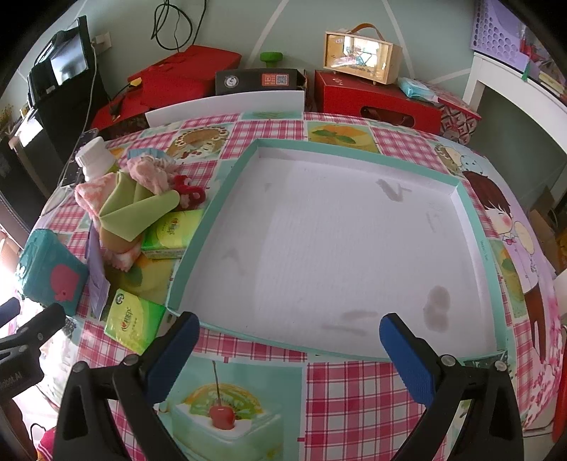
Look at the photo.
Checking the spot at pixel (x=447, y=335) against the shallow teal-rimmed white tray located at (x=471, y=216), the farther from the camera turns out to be the shallow teal-rimmed white tray located at (x=471, y=216).
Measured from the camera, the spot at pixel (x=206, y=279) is 18cm away.
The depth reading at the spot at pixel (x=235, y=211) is 22cm.
